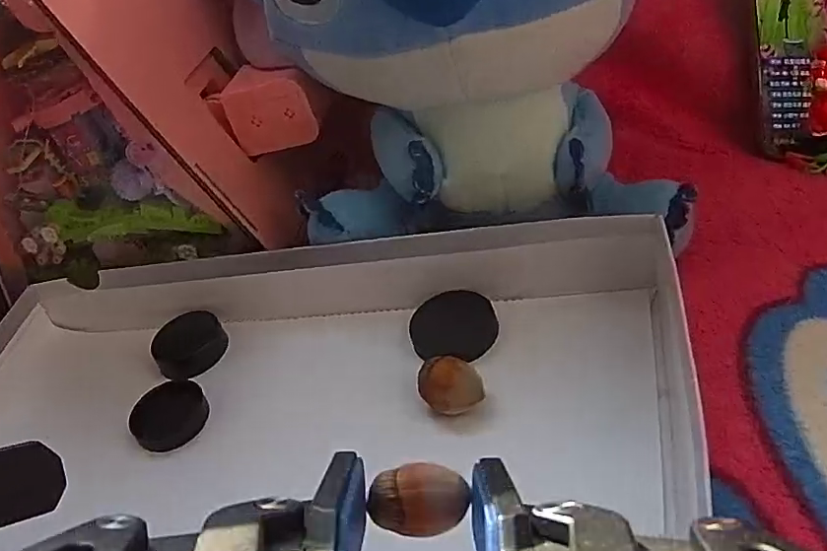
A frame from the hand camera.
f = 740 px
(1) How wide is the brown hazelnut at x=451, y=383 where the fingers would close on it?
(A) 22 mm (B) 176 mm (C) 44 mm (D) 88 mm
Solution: (A) 22 mm
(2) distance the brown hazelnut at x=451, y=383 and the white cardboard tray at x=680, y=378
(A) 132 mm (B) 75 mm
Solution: (B) 75 mm
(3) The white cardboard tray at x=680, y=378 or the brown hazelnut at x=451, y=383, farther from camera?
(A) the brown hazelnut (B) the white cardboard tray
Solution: (A) the brown hazelnut
